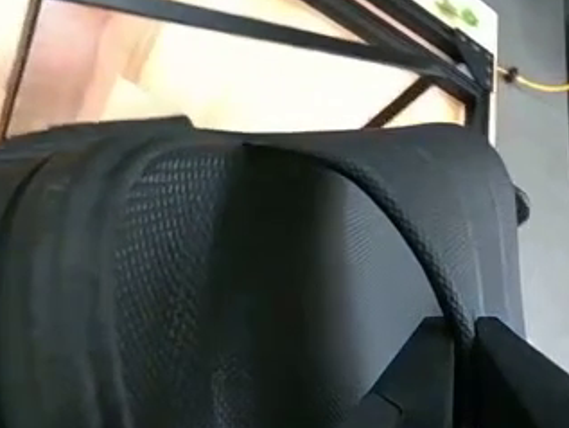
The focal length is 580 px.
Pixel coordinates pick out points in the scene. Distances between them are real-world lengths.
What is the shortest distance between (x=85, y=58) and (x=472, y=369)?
1.353ft

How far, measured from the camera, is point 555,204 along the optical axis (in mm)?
2105

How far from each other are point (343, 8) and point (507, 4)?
223.1cm

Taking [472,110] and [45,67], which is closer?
[45,67]

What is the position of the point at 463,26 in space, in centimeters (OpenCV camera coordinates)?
(21.5, -22.7, 68.0)

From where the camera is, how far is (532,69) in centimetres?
237.9

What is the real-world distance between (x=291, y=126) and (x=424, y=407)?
446 millimetres

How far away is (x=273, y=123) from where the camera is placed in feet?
1.622

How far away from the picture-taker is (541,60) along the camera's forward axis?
7.996ft

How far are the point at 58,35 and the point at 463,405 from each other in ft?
1.384

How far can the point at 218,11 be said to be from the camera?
514 mm

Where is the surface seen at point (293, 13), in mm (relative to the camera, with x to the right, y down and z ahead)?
(11, -184, 555)

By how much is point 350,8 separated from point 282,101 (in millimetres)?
144

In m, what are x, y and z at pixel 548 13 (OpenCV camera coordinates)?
(1.260, -0.972, 2.636)

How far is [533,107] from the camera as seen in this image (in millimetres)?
2284

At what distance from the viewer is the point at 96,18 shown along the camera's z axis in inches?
18.07

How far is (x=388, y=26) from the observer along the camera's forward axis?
23.52 inches

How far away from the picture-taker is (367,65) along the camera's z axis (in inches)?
22.61

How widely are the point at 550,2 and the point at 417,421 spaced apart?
310.6cm
